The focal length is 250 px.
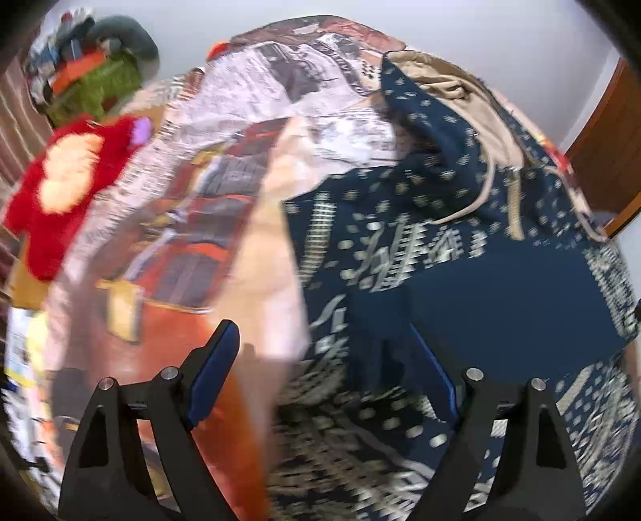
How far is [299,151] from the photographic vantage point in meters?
0.23

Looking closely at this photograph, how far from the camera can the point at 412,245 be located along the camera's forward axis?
0.659 ft

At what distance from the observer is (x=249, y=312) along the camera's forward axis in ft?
0.58

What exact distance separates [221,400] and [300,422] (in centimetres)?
5.8

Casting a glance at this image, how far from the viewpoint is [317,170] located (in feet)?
0.74

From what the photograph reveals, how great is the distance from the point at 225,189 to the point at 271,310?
0.373 ft

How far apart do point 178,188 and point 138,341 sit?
142mm

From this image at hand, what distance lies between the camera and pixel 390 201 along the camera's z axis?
0.719 feet

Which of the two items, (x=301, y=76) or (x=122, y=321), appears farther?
(x=301, y=76)

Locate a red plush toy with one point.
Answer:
(68, 188)

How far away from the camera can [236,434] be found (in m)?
0.14

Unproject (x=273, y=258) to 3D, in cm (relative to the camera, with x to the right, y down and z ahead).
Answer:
(-4.0, 0.0, 20.3)

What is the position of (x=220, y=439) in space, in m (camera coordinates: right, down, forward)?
(-0.071, 0.128, 0.128)

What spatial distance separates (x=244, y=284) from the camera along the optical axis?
184 millimetres

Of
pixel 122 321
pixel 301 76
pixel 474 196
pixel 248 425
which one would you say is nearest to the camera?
pixel 122 321

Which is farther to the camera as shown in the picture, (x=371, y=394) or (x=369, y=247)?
(x=369, y=247)

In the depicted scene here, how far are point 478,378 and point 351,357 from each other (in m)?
0.10

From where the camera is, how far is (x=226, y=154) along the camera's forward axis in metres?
0.22
